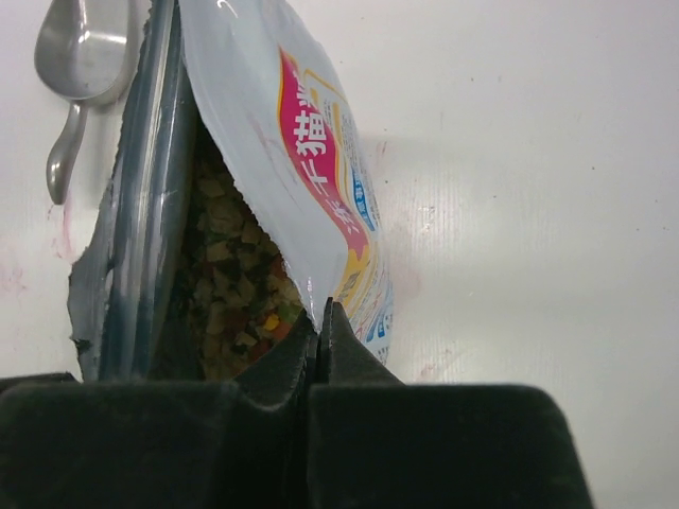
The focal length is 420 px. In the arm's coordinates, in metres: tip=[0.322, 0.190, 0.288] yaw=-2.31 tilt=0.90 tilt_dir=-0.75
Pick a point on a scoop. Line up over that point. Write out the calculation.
Scoop: at (83, 48)
Going straight down, the gripper lands at: (332, 283)
Gap right in the picture ≈ -0.247 m
Gap up in the picture ≈ 0.237 m
Picture right, in the arm's axes = (cos(yaw), sin(yaw)) = (cos(-2.31), sin(-2.31)) = (-0.674, -0.739)
Picture up, in the arm's axes = (-sin(yaw), cos(yaw)) = (0.739, -0.674)
Move = gap right × picture right + gap up × picture up = -0.247 × (-0.674, -0.739) + 0.237 × (0.739, -0.674) = (0.342, 0.023) m
Goal = tip + move = (0.322, 0.190) + (0.342, 0.023) = (0.664, 0.213) m
Distance to move = √(0.342² + 0.023²) = 0.343 m
Lined up before moving (within 0.02 m)? 0.343 ≥ 0.02, so no
